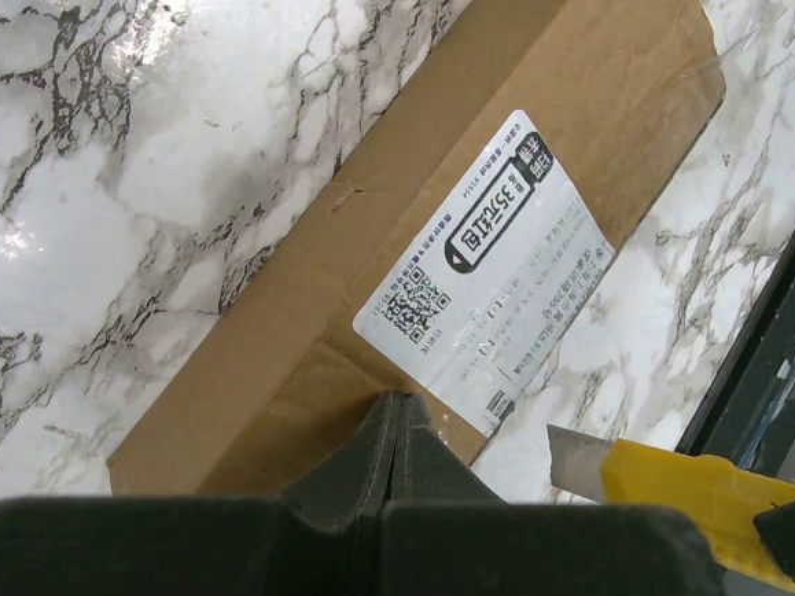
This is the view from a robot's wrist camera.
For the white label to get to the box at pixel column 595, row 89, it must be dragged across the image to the right.
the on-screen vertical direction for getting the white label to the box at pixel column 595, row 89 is up
